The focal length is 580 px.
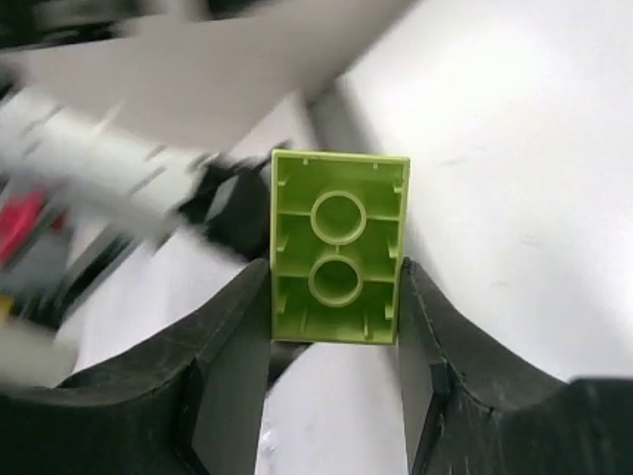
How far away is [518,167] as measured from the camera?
0.461m

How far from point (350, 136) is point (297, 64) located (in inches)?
6.80

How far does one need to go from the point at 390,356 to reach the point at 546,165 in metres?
0.196

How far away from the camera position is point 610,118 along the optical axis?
1.364 ft

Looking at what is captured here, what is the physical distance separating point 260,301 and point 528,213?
35.9cm

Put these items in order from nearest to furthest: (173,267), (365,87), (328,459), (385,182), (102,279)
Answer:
(385,182), (328,459), (365,87), (173,267), (102,279)

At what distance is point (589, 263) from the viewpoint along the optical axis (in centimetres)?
38.2

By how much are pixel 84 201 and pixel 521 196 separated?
379 mm

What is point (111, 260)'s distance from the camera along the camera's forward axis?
1.032m

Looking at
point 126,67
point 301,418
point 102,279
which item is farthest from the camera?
point 102,279

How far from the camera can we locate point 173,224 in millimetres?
514

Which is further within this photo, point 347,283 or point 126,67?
point 126,67

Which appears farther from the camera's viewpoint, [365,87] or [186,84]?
[186,84]

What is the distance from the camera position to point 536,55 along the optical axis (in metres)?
0.499

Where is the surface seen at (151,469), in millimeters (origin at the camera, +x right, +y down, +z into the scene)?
(-17, 24, 63)

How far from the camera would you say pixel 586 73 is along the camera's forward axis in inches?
17.71

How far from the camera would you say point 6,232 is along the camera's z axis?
4.670 ft

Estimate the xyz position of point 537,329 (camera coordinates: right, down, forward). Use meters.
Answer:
(0.152, 0.063, 0.391)

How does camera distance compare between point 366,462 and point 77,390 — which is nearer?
point 77,390

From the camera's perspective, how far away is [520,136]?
1.554 feet

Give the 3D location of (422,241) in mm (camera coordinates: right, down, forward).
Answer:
(94, 3, 507)

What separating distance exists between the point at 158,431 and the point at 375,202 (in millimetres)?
83

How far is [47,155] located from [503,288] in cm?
39.9
